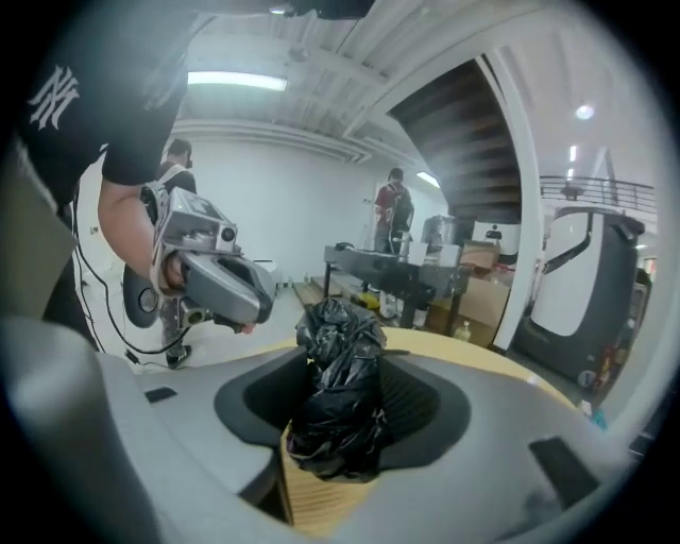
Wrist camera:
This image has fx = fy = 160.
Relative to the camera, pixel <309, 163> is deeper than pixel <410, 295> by 6.7ft.
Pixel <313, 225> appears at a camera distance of 9.5ft.
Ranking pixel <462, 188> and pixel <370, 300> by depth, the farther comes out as pixel <462, 188>.
